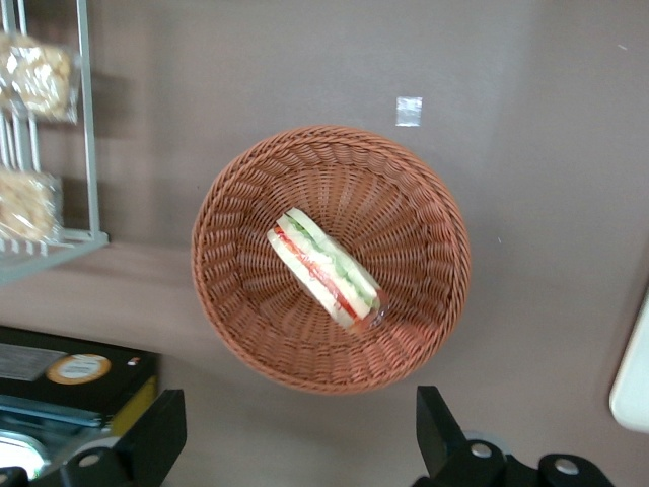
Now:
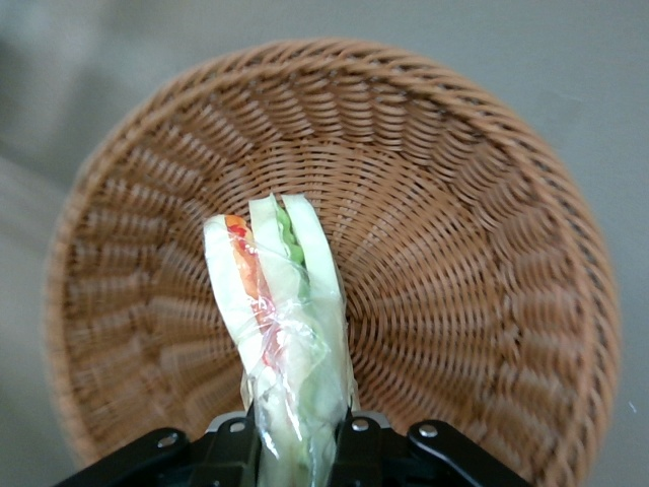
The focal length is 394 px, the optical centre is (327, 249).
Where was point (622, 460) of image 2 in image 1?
[503, 267]
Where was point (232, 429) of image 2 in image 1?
on the gripper
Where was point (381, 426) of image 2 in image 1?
on the gripper
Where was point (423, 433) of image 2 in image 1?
on the gripper
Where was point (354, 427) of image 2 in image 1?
on the gripper
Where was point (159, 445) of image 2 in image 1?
on the gripper
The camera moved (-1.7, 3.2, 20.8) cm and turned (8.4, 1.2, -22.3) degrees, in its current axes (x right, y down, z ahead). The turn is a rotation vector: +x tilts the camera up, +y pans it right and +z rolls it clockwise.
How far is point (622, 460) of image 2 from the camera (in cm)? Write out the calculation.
Same point in image 1: (503, 267)
Lens distortion: small
Corrected for the turn = (503, 267) rotated by (-8.4, -1.2, 22.3) degrees = (467, 390)
Shift in x = 467 - 622 = -155 px
Pixels from centre = 467 - 327 = 140 px
Depth = (focal length * move right - pixels from centre * move ahead) / shift = (394 * (-1.7) - 140 * 20.8) / (-155) = (-669.8 - 2912) / (-155) = -3581.8 / (-155) = 23.1 cm
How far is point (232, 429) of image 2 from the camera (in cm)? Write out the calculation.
Same point in image 1: it moves with the camera, so can't triangulate
Depth: about 11.3 cm
